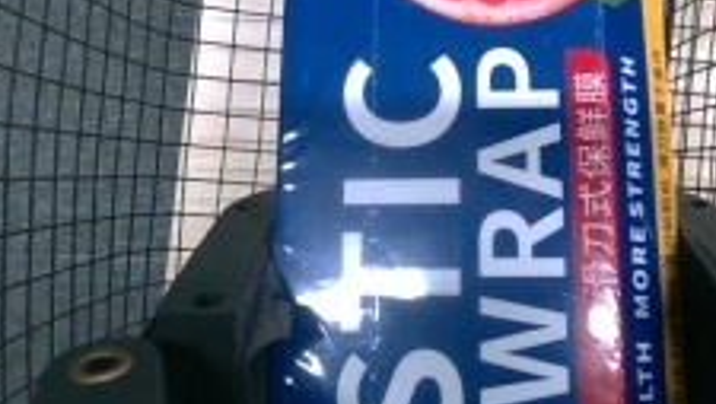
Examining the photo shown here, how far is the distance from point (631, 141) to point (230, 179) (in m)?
0.24

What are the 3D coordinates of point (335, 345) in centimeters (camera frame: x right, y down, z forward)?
(-0.3, 1.7, 8.3)

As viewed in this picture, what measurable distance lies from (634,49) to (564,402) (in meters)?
0.04

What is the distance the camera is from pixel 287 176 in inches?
3.42

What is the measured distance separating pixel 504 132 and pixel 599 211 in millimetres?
15

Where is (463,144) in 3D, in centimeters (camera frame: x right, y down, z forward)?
(1.3, -0.7, 8.5)

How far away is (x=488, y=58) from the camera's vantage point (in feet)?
0.28

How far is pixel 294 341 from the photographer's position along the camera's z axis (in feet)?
0.28

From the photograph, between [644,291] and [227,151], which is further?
[227,151]

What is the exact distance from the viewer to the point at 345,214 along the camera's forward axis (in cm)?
8.5

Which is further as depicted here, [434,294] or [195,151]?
[195,151]

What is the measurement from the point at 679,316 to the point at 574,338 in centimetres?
1.3

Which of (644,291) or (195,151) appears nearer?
(644,291)

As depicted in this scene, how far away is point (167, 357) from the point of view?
0.07 metres

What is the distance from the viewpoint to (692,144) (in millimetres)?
300

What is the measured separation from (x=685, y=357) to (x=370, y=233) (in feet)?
0.13

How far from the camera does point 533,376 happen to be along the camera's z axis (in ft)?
0.26

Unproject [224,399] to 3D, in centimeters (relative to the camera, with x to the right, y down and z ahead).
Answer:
(-1.4, 2.1, 7.6)

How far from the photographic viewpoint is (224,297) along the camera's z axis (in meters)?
0.08

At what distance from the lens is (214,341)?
0.07m
